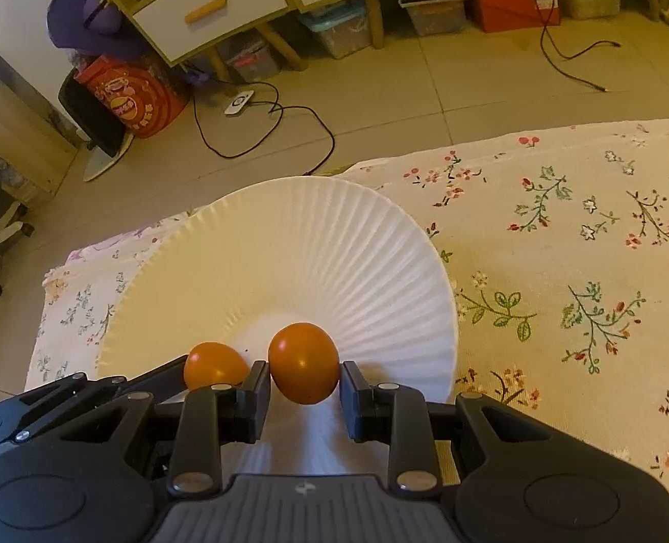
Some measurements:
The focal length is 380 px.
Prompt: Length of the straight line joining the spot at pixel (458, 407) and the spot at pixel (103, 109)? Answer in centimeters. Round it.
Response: Straight line: 134 cm.

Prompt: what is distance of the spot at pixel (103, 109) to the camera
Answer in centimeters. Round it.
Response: Somewhere near 101 cm.

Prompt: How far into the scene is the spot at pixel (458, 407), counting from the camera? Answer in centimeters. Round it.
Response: Roughly 9 cm.

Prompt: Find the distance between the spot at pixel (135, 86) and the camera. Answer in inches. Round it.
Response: It's roughly 37 in from the lens.

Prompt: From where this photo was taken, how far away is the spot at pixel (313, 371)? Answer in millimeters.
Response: Maybe 143 mm.

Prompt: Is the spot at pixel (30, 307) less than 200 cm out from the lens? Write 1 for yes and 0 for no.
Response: 1

